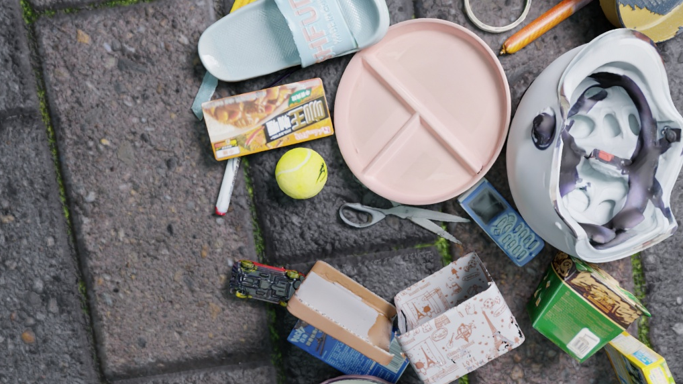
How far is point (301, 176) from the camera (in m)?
0.757
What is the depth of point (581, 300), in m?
0.727
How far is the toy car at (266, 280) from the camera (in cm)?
82.0
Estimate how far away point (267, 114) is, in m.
0.775
